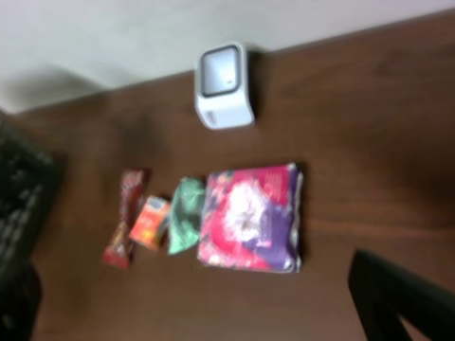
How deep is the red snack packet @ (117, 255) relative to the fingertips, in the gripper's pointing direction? roughly 33.2 cm
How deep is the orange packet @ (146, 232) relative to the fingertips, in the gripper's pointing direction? roughly 32.3 cm
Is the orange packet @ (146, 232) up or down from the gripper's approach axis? down
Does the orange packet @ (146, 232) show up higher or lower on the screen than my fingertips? higher
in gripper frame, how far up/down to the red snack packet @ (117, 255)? 27.1 cm down
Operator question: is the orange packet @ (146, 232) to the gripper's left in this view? yes
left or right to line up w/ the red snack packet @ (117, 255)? left
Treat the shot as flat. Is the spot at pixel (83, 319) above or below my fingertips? below
